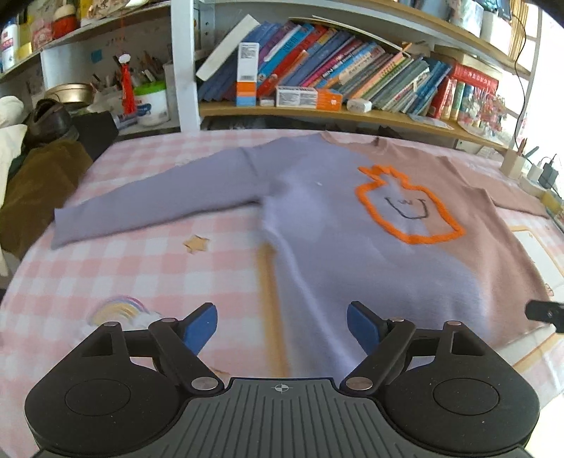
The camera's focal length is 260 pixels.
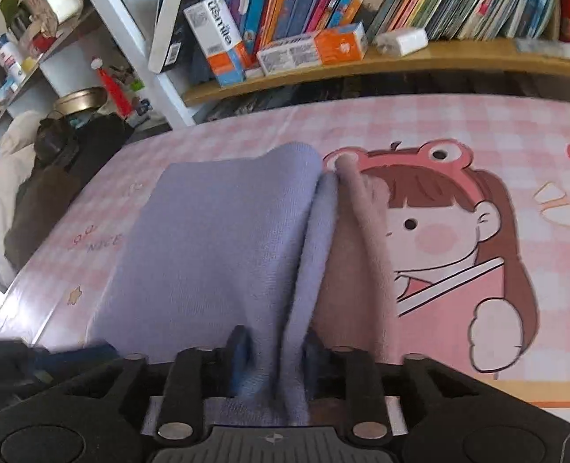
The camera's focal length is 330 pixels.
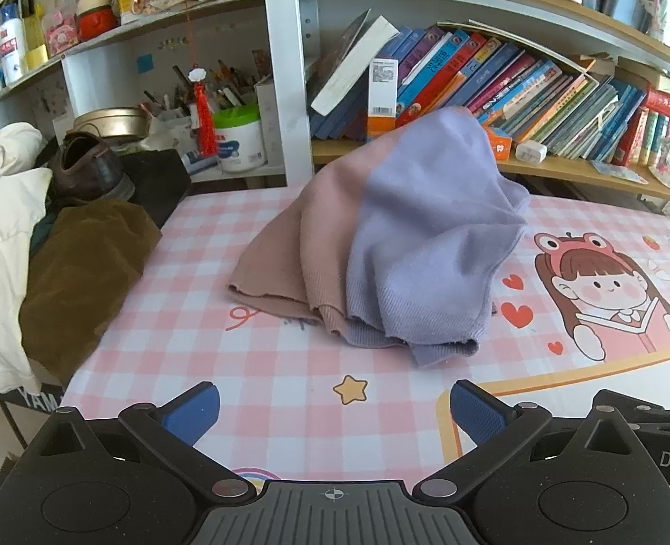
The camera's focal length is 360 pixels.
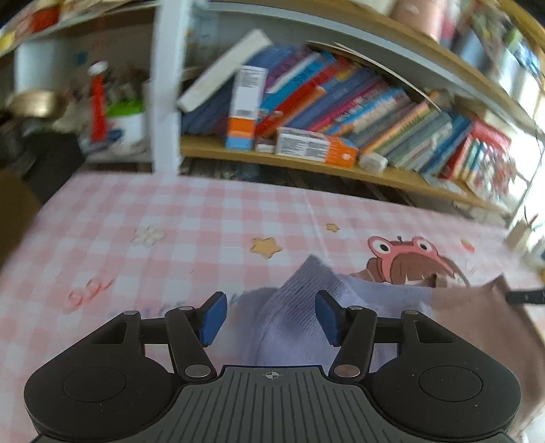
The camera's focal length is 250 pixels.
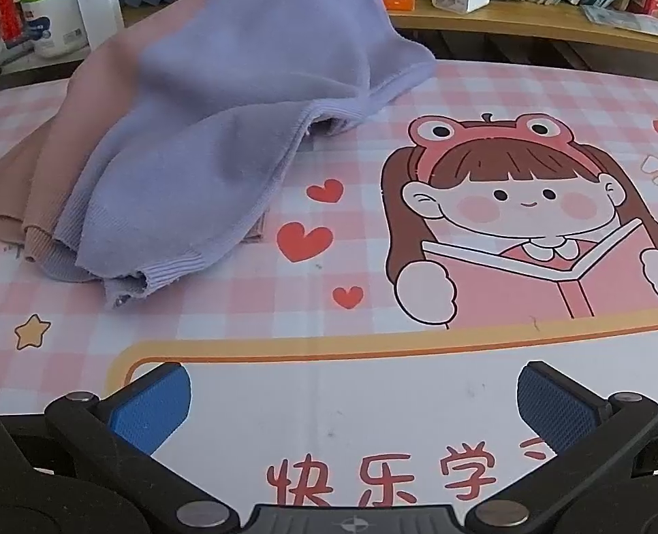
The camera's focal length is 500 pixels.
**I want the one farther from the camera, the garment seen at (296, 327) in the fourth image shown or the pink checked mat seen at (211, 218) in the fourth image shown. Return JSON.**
{"result": "pink checked mat"}

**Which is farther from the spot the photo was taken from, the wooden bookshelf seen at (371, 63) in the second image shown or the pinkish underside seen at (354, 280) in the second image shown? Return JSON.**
{"result": "wooden bookshelf"}

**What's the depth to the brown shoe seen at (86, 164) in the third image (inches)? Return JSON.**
{"result_in": 13.9}

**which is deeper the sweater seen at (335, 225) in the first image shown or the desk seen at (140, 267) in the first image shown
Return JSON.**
{"result": "sweater"}

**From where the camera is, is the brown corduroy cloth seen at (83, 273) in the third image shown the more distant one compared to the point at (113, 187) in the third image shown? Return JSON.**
{"result": false}

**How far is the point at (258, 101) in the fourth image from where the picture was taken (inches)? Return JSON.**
{"result_in": 14.3}

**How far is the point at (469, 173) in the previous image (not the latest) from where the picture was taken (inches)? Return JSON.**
{"result_in": 22.3}

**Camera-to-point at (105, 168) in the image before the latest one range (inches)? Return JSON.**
{"result_in": 15.9}

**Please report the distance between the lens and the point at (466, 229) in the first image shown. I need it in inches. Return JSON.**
{"result_in": 11.8}

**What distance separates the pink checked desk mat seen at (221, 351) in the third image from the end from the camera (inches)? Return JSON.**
{"result_in": 11.4}

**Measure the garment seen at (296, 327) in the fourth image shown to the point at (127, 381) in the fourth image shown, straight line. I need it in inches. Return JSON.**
{"result_in": 5.7}

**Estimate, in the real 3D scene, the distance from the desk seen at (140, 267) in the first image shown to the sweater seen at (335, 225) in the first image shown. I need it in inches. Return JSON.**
{"result_in": 8.3}

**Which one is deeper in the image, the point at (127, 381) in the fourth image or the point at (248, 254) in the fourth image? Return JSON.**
{"result": "point at (248, 254) in the fourth image"}

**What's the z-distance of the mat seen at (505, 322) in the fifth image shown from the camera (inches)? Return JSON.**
{"result_in": 10.3}

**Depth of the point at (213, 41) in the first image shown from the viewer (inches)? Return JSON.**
{"result_in": 22.1}

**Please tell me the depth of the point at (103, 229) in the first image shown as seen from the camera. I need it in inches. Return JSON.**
{"result_in": 10.7}

